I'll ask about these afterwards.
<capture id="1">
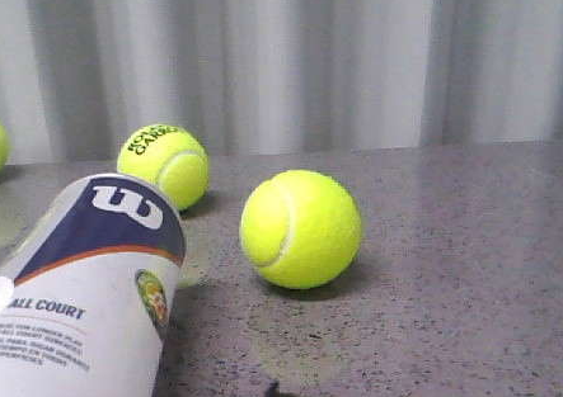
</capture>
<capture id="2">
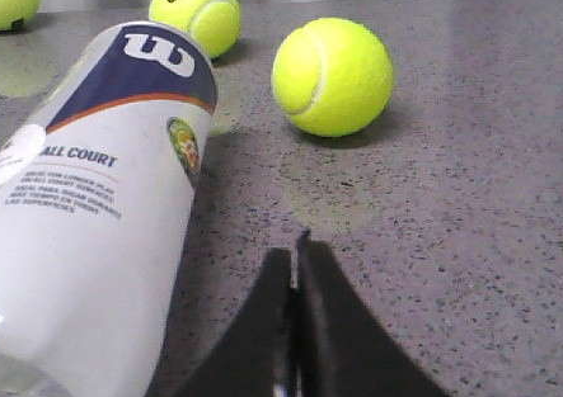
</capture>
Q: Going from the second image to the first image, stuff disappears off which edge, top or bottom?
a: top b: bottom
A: b
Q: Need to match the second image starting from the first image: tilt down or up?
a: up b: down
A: b
